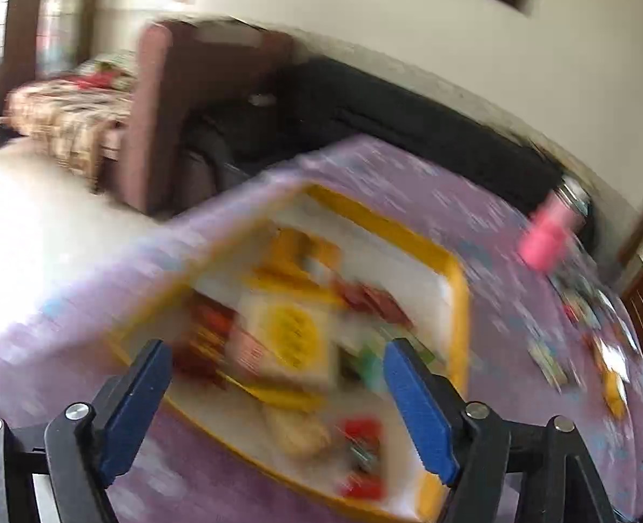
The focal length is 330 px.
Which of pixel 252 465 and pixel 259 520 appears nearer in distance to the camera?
pixel 259 520

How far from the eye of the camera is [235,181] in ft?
4.256

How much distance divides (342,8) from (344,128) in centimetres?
77.9

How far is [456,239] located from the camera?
495mm

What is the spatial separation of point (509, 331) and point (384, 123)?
1391 mm

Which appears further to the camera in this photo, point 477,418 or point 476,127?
point 476,127

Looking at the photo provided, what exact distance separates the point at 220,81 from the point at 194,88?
0.152 meters

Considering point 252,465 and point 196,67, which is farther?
point 196,67

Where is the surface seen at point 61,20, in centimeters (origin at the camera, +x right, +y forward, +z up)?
(-210.6, 159.1, 207.1)

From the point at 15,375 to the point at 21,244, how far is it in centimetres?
141.2

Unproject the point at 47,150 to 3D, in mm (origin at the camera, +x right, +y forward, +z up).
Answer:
(-1624, 1417, 676)

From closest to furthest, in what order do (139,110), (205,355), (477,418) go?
(477,418)
(205,355)
(139,110)

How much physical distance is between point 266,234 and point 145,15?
2.841m

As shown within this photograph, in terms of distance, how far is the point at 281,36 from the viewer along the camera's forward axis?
1524 mm

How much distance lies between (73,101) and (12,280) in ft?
3.789

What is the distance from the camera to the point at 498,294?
44.6cm

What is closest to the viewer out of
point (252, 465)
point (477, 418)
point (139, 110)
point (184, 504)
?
point (477, 418)

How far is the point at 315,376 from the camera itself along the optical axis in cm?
21.6

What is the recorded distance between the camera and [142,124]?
114.9cm

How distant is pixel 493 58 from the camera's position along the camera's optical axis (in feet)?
4.496

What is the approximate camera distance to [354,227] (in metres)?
0.419

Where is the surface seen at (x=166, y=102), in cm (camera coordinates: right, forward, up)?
(-60.0, 111.2, 63.6)

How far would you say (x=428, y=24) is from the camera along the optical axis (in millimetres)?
1408
